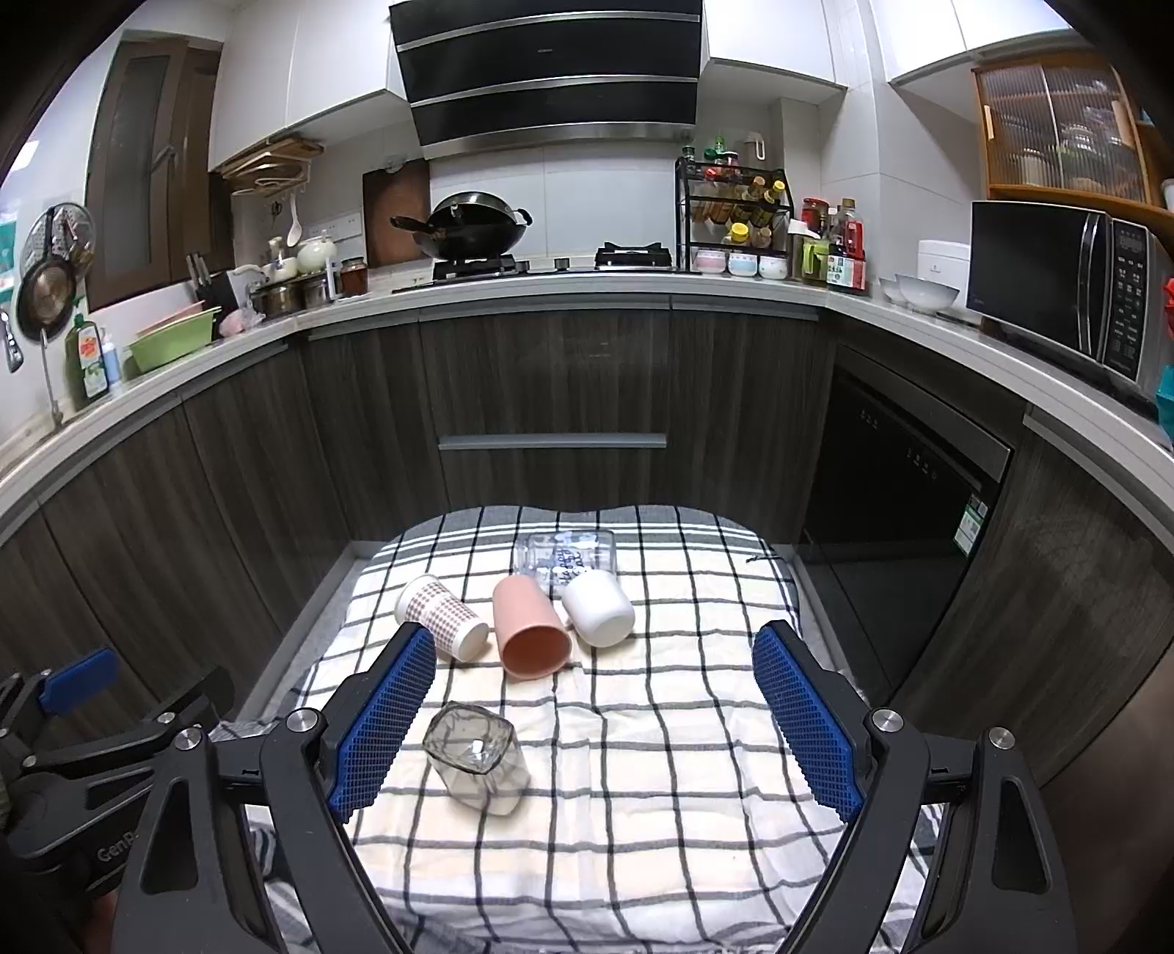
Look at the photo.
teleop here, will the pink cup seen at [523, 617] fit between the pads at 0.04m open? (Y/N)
N
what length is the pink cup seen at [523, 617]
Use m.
0.116m
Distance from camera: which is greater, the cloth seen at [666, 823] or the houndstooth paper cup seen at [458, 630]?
The houndstooth paper cup
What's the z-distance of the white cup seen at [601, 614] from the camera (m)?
0.451m
